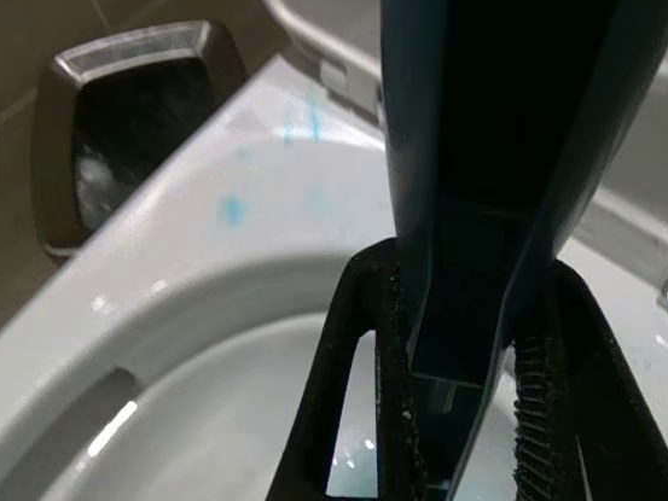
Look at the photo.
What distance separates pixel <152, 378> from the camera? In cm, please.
Pixel <152, 378> sits about 43.6 centimeters away.
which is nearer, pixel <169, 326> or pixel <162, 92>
I'd say pixel <169, 326>.
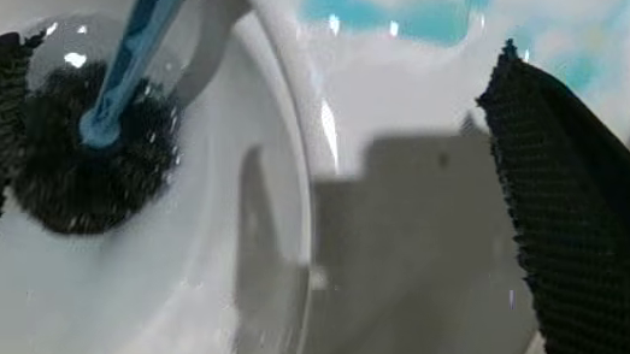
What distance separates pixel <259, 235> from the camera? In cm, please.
Pixel <259, 235> sits about 32.8 centimeters away.
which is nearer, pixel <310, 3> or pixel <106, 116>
I'd say pixel <310, 3>.
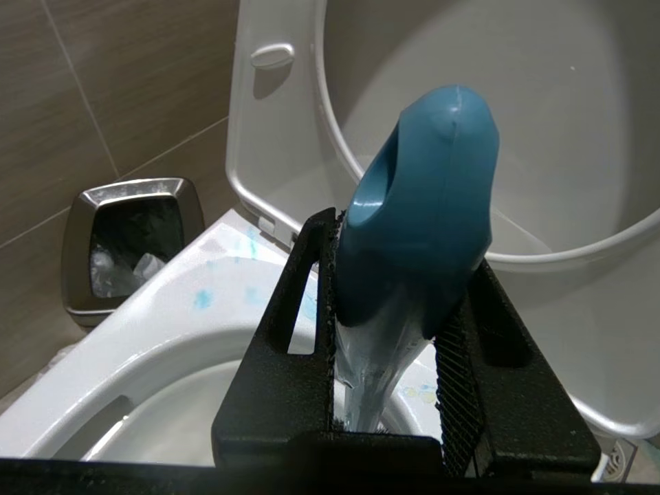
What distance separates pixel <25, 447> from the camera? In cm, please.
Pixel <25, 447> sits about 31.7 centimeters away.
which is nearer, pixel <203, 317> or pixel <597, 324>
I'd say pixel <597, 324>.
